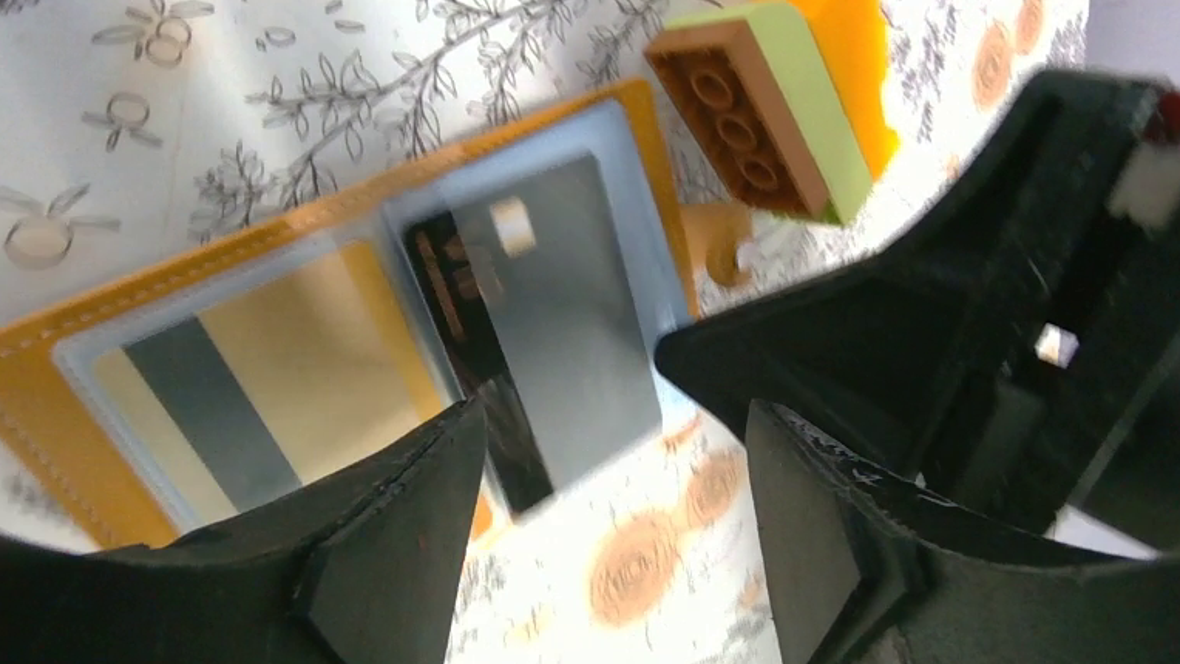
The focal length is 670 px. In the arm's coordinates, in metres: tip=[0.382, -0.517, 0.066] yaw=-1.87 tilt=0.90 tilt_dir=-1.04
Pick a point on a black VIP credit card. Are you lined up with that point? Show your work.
Black VIP credit card: at (454, 274)
Spot straight below the gripper: (522, 374)
Gap right in the image ≈ -0.017 m
Gap up in the image ≈ 0.028 m
Image right, in the arm's axes = (cos(yaw), sin(yaw)) = (cos(-1.87), sin(-1.87)) = (-0.295, -0.956)
Image up, in the arm's axes = (-sin(yaw), cos(yaw)) = (0.956, -0.295)
Move = gap right · image right + gap up · image up = -0.017 · (-0.295, -0.956) + 0.028 · (0.956, -0.295) = (0.032, 0.008) m
Target = tip + move = (0.382, -0.517) + (0.032, 0.008) = (0.414, -0.509) m
Distance to move = √(0.032² + 0.008²) = 0.033 m
Lined up (within 0.02 m)? 0.033 ≥ 0.02, so no
